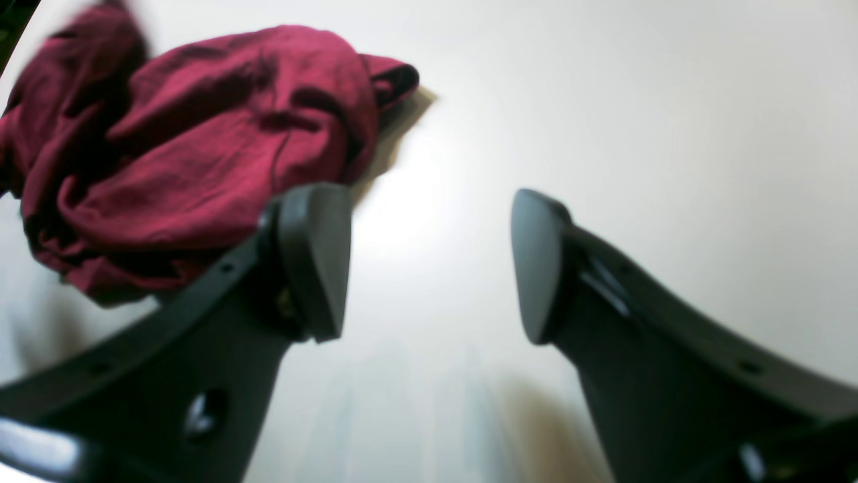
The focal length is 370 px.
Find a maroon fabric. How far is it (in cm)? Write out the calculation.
Position in the image: (153, 146)
Endpoints: (23, 217), (324, 31)
Size in the image = √((324 - 23)² + (217 - 31)²) = 354 px
Real size ≈ 22.7 cm
Distance = focal length · real size / size in the image = 370 · 22.7 / 354 = 23.7 cm
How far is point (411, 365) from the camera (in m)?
0.166
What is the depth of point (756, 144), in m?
0.153
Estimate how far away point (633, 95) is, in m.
0.177
